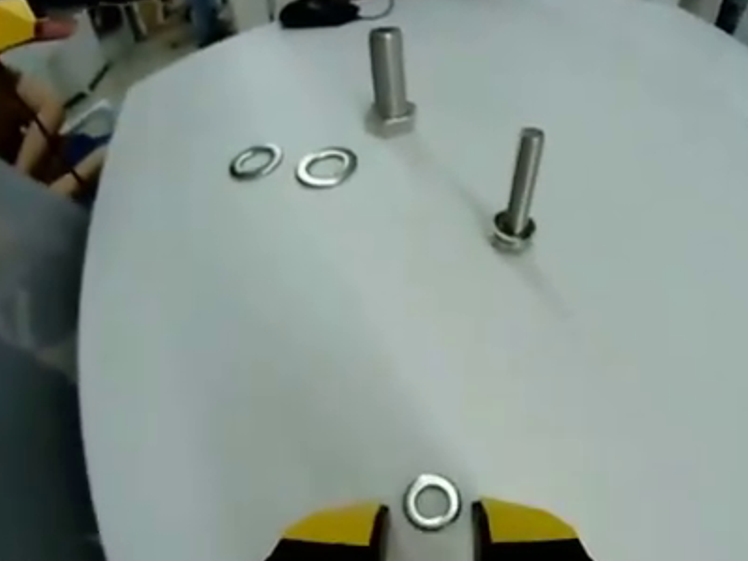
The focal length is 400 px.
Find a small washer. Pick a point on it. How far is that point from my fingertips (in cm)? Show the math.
Where the fingertips would meet: at (426, 511), depth: about 12.5 cm
Small washer: at (432, 503), depth: about 12.5 cm
Ahead = object depth - fingertip depth = 12.5 - 12.5 = 0.0 cm
Right of the fingertips: about 0.2 cm
Down from the fingertips: about -0.3 cm
Distance = sqrt(ahead^2 + right^2 + down^2) = sqrt(0.0^2 + 0.2^2 + (-0.3)^2) = 0.4 cm
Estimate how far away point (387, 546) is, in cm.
11.9
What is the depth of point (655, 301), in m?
0.160
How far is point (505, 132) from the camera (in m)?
0.226
